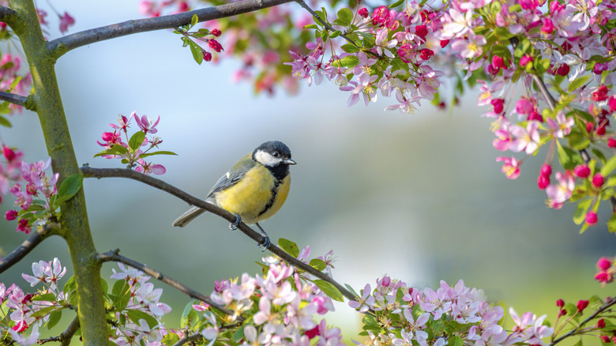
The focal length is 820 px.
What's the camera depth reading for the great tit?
72.7 centimetres

